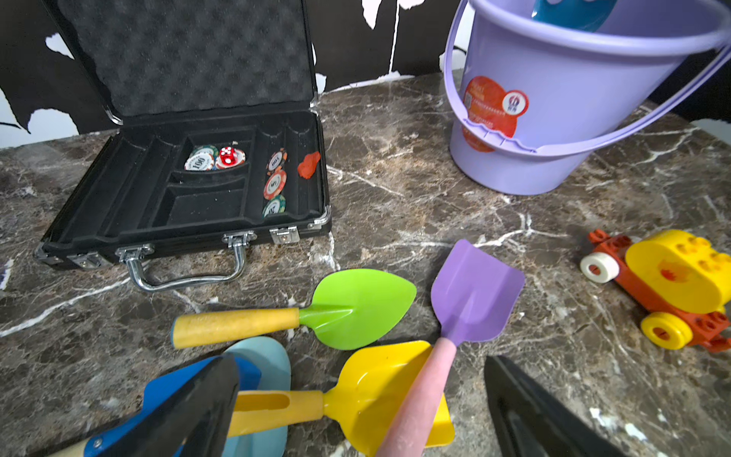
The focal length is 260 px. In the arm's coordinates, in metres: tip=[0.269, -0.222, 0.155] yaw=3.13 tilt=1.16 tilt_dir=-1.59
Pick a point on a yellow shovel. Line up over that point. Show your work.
Yellow shovel: pixel (380, 387)
Where the gripper would land: (356, 408)
Offset right in the image ~ 0.020 m
Offset up in the image ~ 0.014 m
Image right, in the arm's axes = (cos(yaw), sin(yaw)) = (cos(3.13), sin(3.13)) = (-1.000, 0.012)
Image up, in the arm's axes = (-sin(yaw), cos(yaw)) = (-0.012, -1.000)
Move = offset right * image right + offset up * image up = 0.020 * (-1.000, 0.012) + 0.014 * (-0.012, -1.000) = (-0.020, -0.014) m
New position = tip + move = (0.269, -0.222) + (-0.020, -0.014) = (0.249, -0.236) m
Length of the move = sqrt((-0.020)**2 + (-0.014)**2) = 0.024 m
Lined up before moving (within 0.02 m)? 0.024 >= 0.02, so no
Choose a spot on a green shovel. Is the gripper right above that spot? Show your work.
Green shovel: pixel (356, 309)
Where the gripper would land: (356, 408)
Offset right in the image ~ -0.001 m
Offset up in the image ~ 0.077 m
Image right, in the arm's axes = (cos(yaw), sin(yaw)) = (cos(3.13), sin(3.13)) = (-1.000, 0.012)
Image up, in the arm's axes = (-sin(yaw), cos(yaw)) = (-0.012, -1.000)
Move = offset right * image right + offset up * image up = -0.001 * (-1.000, 0.012) + 0.077 * (-0.012, -1.000) = (0.000, -0.077) m
New position = tip + move = (0.269, -0.222) + (0.000, -0.077) = (0.269, -0.299) m
Length of the move = sqrt(0.000**2 + (-0.077)**2) = 0.077 m
Lined up (within 0.02 m)? 0.077 >= 0.02, so no
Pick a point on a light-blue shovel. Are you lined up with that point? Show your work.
Light-blue shovel: pixel (272, 356)
Where the gripper would land: (356, 408)
Offset right in the image ~ -0.072 m
Offset up in the image ~ 0.034 m
Image right, in the arm's axes = (cos(yaw), sin(yaw)) = (cos(3.13), sin(3.13)) = (-1.000, 0.012)
Image up, in the arm's axes = (-sin(yaw), cos(yaw)) = (-0.012, -1.000)
Move = offset right * image right + offset up * image up = -0.072 * (-1.000, 0.012) + 0.034 * (-0.012, -1.000) = (0.072, -0.035) m
New position = tip + move = (0.269, -0.222) + (0.072, -0.035) = (0.341, -0.257) m
Length of the move = sqrt(0.072**2 + (-0.035)**2) = 0.080 m
Lined up (within 0.02 m)? 0.080 >= 0.02, so no
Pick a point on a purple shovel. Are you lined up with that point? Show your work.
Purple shovel: pixel (474, 292)
Where the gripper would land: (356, 408)
Offset right in the image ~ 0.118 m
Offset up in the image ~ 0.089 m
Image right, in the arm's axes = (cos(yaw), sin(yaw)) = (cos(3.13), sin(3.13)) = (-1.000, 0.012)
Image up, in the arm's axes = (-sin(yaw), cos(yaw)) = (-0.012, -1.000)
Move = offset right * image right + offset up * image up = 0.118 * (-1.000, 0.012) + 0.089 * (-0.012, -1.000) = (-0.119, -0.088) m
New position = tip + move = (0.269, -0.222) + (-0.119, -0.088) = (0.150, -0.310) m
Length of the move = sqrt((-0.119)**2 + (-0.088)**2) = 0.148 m
Lined up (within 0.02 m)? 0.148 >= 0.02, so no
